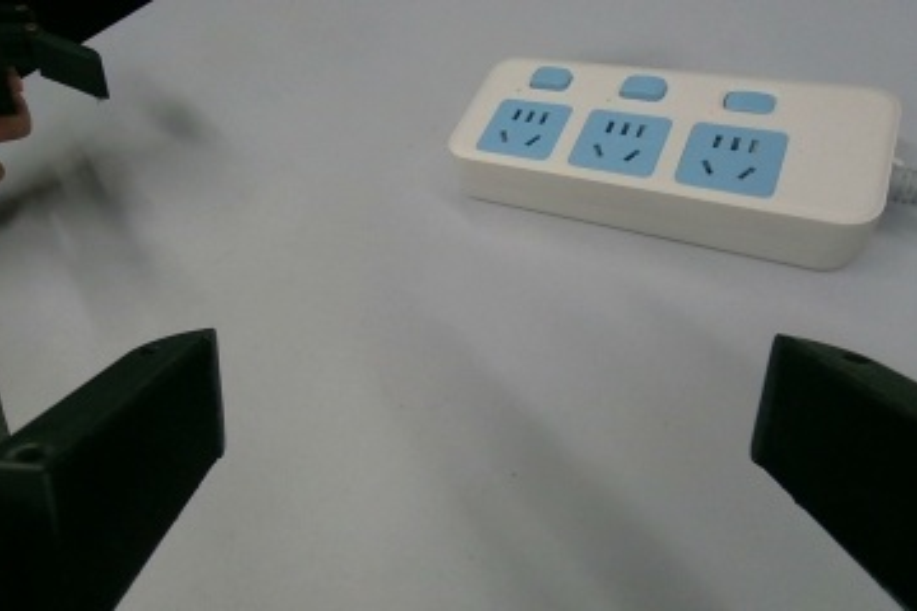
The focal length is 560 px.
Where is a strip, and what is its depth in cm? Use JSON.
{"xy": [676, 156], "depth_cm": 21.5}
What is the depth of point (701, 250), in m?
0.223
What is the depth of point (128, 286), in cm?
30.0
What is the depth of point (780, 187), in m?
0.197
